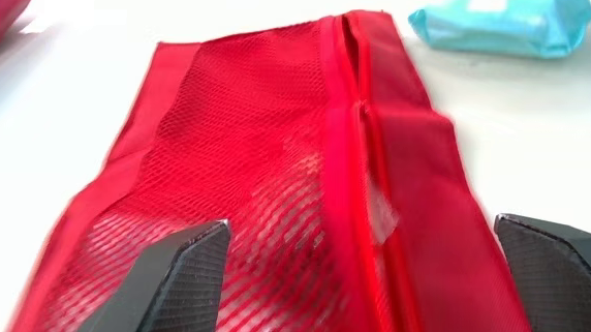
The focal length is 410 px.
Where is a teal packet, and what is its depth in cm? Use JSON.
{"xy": [496, 18], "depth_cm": 22.2}
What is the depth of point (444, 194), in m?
0.16
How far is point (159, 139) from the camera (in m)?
0.21
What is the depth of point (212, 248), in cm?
9.0
